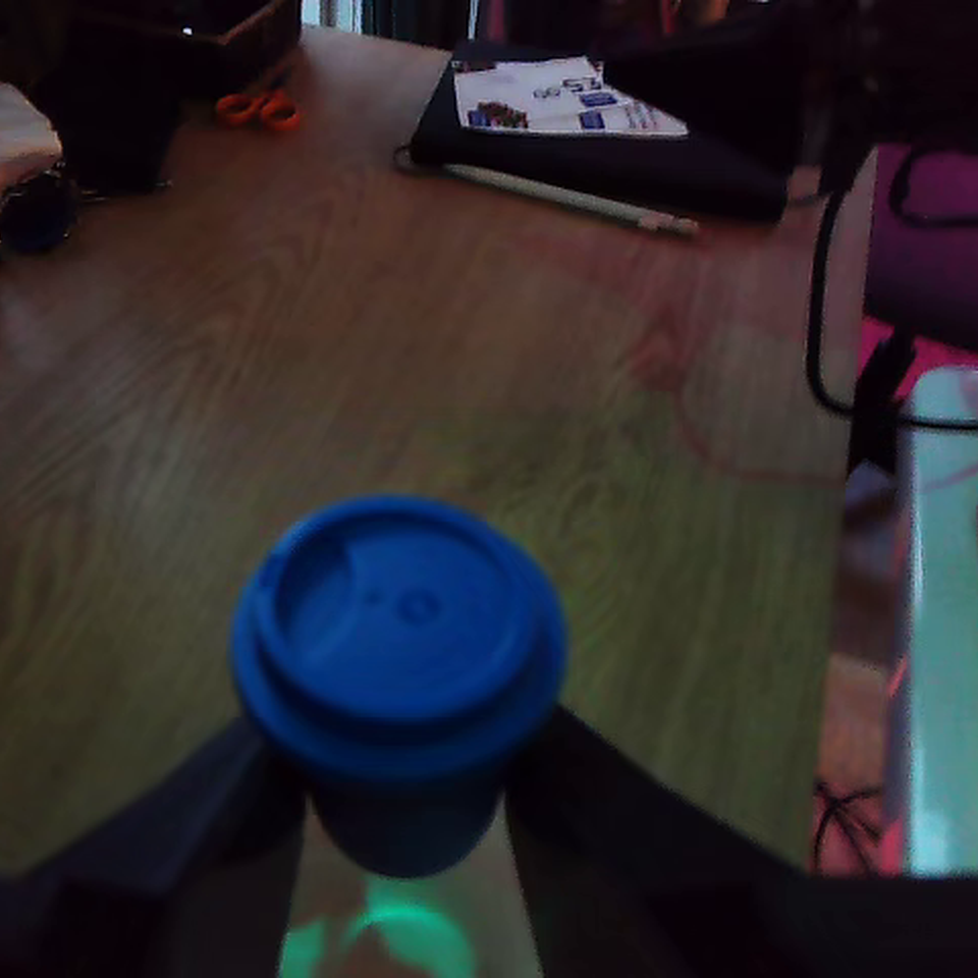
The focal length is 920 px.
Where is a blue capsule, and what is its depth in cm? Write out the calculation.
Location: (398, 663)
Edges: (316, 798), (470, 516)
Apparent size = sqrt((470 - 316)^2 + (798 - 516)^2) = 321 px
Real size: about 3.5 cm
Depth = focal length * real size / apparent size = 920 * 3.5 / 321 = 10.0 cm
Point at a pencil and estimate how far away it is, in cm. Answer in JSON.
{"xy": [573, 198], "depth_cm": 51.2}
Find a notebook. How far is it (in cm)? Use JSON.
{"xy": [581, 113], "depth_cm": 55.1}
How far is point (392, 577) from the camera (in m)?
0.10
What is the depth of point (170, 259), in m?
0.47
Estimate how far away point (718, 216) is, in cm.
51.6
